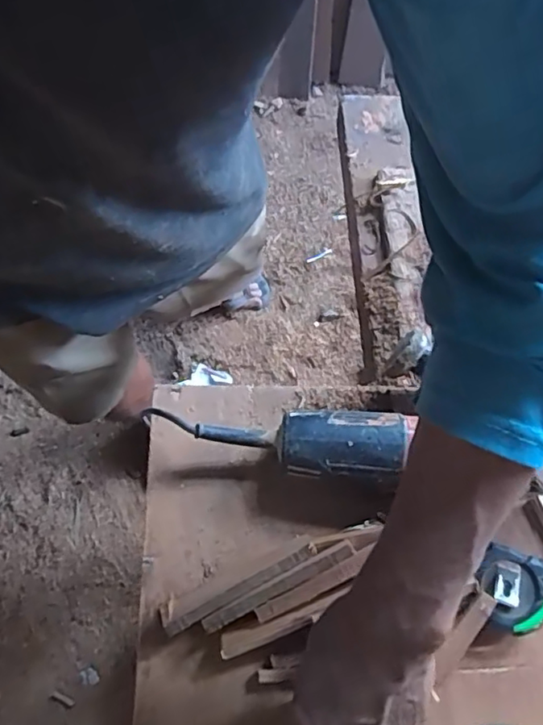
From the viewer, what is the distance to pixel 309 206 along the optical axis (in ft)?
5.018

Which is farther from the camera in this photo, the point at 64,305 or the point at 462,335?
the point at 64,305

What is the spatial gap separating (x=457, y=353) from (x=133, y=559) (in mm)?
1008

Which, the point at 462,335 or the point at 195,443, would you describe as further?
the point at 195,443

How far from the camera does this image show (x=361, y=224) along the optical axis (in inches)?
26.26

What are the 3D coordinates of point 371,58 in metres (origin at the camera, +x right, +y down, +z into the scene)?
(0.276, -0.834, 1.634)

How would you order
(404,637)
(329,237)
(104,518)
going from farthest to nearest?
1. (329,237)
2. (104,518)
3. (404,637)

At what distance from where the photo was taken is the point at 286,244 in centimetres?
147.0

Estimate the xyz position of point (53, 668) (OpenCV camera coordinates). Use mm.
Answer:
(-394, 554, 1059)

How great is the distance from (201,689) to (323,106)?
155.6cm

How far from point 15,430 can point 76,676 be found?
0.501 metres

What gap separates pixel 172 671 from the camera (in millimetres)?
449

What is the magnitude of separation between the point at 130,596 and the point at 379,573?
916 mm

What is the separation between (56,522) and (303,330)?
66.4cm

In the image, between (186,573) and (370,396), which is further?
(370,396)

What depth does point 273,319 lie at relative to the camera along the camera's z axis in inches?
54.17

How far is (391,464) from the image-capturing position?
471mm

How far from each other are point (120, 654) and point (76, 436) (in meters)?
0.434

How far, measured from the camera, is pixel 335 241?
149.2cm

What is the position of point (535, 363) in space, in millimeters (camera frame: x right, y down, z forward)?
(121, 0, 271)

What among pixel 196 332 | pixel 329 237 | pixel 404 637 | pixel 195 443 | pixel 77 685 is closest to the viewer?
pixel 404 637

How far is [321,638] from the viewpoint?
0.368 metres

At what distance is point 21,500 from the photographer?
1.172m
